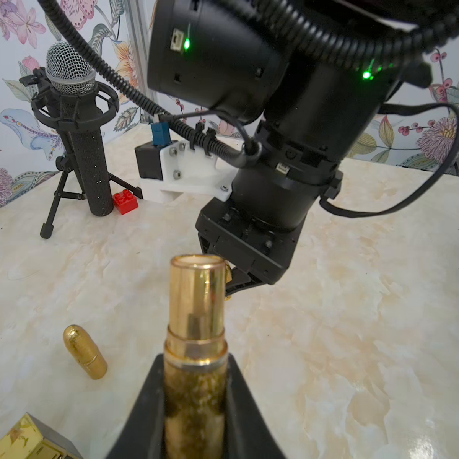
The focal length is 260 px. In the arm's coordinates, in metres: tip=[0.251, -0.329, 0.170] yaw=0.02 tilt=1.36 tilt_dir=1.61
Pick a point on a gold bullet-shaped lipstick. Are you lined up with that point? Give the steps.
Gold bullet-shaped lipstick: pixel (195, 348)
Going straight down, the gripper lands at: (196, 369)
Gap right in the image ≈ 0.002 m
Gap up in the image ≈ -0.007 m (measured parallel to the ground, though from here the point appears above the landing spot)
Image right, in the arm's axes = (cos(yaw), sin(yaw)) = (cos(0.02), sin(0.02)) = (1.000, 0.020)
Image up, in the arm's axes = (-sin(yaw), cos(yaw)) = (-0.020, 1.000)
Move = gap right · image right + gap up · image up = 0.002 · (1.000, 0.020) + (-0.007) · (-0.020, 1.000) = (0.002, -0.007) m
New position = tip + move = (0.251, -0.329) + (0.002, -0.007) = (0.253, -0.336) m
Length of the move = √(0.002² + (-0.007)²) = 0.007 m
Lined up (within 0.02 m)? 0.007 < 0.02, so yes
